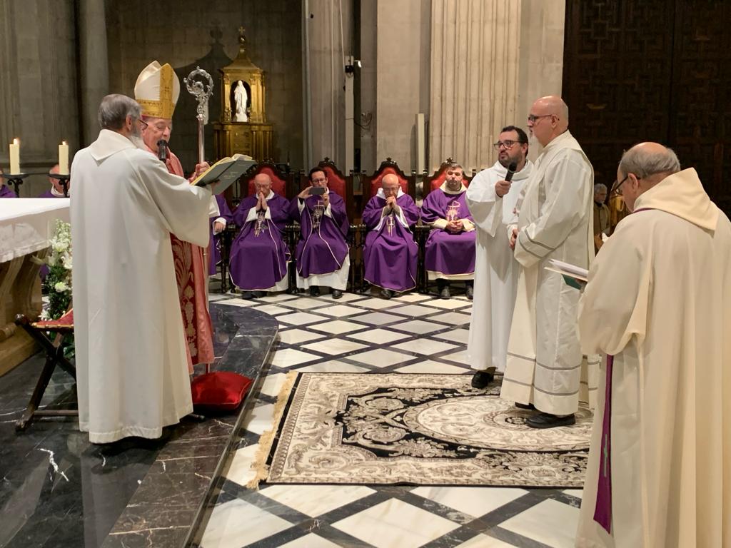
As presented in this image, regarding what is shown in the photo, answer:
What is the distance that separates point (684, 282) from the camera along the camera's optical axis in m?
2.34

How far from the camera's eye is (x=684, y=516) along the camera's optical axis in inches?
92.1

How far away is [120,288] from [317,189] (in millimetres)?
4774

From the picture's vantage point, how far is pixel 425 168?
9617 mm

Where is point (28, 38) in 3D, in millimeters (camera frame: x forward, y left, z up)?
(10617, 4725, 3295)

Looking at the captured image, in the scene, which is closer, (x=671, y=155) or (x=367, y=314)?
(x=671, y=155)

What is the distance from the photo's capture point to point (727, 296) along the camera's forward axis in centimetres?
241

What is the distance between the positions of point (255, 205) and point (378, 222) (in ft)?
4.49

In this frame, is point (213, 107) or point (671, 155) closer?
point (671, 155)

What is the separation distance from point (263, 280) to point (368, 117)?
11.2 ft

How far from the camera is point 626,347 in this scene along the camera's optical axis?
7.98 feet

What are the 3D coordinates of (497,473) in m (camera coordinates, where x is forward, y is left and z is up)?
(3.58, -0.63, -0.94)

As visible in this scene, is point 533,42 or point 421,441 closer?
point 421,441

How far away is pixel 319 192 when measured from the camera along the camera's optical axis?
26.3 feet

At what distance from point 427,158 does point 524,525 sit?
23.1 ft

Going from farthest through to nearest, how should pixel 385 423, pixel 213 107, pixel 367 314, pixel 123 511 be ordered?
1. pixel 213 107
2. pixel 367 314
3. pixel 385 423
4. pixel 123 511

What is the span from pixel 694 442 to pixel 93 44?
433 inches

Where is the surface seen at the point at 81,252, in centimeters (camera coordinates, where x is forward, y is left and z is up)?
(340, 127, 9)

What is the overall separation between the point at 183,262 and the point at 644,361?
2.61 meters

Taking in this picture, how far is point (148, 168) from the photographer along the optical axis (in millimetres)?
3361

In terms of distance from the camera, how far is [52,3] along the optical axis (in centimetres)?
1088

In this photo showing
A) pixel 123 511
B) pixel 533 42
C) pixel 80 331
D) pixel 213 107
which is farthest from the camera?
pixel 213 107

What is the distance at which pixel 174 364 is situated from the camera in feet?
11.7
